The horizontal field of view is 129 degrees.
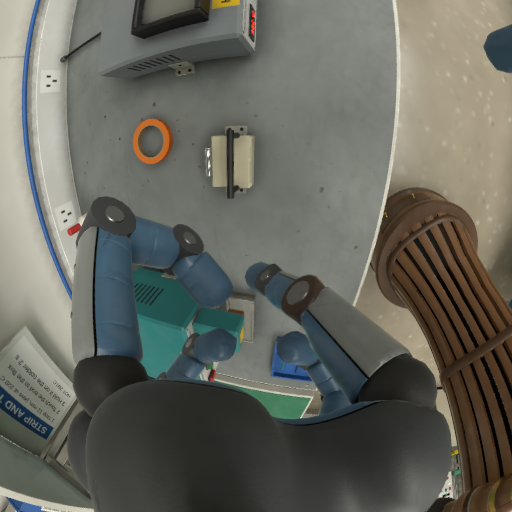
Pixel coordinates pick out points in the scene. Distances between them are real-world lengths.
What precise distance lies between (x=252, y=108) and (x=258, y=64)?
74 millimetres

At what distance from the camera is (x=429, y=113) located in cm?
74.1

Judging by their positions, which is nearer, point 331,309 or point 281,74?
point 331,309

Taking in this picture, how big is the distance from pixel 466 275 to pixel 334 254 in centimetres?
72.7

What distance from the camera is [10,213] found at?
30.4 cm

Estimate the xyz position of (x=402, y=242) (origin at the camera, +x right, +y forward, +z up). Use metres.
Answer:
(0.618, 0.824, 0.057)

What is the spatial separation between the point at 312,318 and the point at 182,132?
37.2 centimetres

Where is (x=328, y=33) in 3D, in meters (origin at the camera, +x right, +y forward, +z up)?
(0.106, 0.207, 0.325)

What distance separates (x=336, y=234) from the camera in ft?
1.206

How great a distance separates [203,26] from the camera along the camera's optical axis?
170mm

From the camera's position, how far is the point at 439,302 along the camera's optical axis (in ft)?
2.237

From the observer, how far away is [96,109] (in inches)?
12.90

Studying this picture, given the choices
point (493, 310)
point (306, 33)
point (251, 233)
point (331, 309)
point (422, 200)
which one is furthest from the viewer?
point (422, 200)

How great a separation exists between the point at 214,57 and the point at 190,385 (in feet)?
1.258

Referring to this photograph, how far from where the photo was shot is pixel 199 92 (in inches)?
11.54

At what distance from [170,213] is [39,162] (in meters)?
0.370

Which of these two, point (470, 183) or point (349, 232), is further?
point (470, 183)

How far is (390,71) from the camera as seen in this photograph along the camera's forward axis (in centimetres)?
21.5

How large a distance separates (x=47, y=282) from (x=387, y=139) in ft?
2.723

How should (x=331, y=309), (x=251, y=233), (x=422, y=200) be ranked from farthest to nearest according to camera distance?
1. (x=422, y=200)
2. (x=251, y=233)
3. (x=331, y=309)

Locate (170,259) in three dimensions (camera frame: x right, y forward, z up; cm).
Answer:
(-4.0, 10.0, -0.2)

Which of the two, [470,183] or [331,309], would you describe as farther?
[470,183]

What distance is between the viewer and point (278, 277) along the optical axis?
0.125 m
